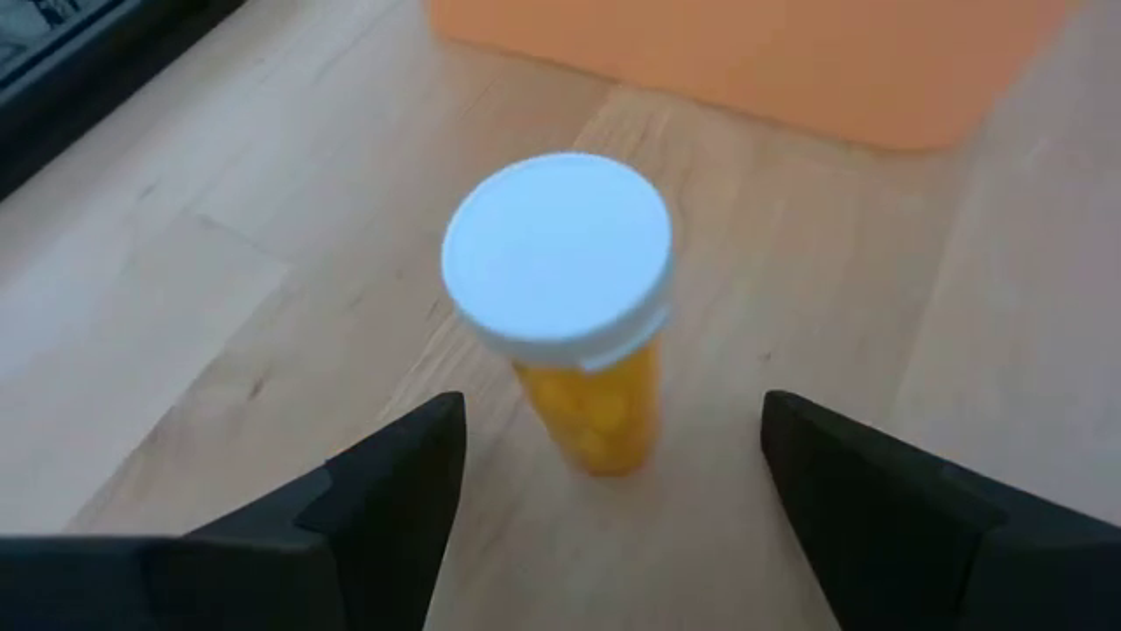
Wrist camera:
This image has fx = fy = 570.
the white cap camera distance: 2.3 inches.
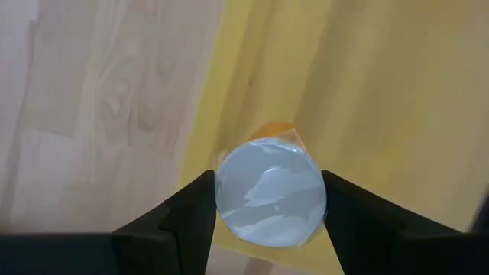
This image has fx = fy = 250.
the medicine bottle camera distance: 3.7 inches.
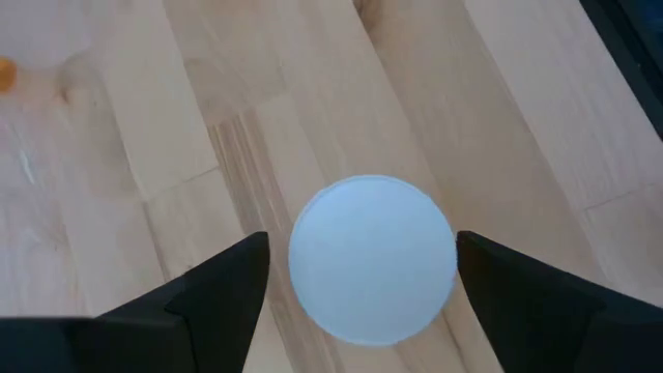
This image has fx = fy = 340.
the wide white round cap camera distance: 3.4 inches.
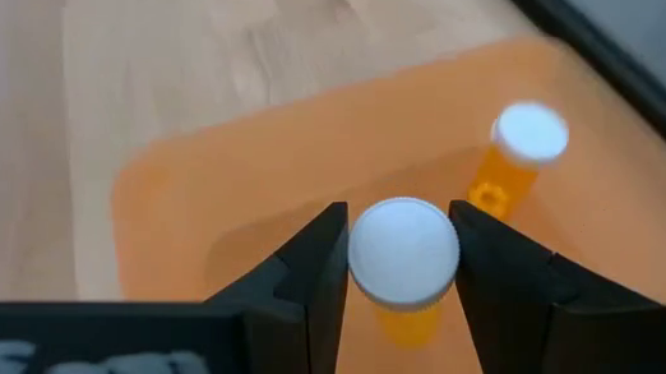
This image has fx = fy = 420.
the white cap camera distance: 5.9 inches.
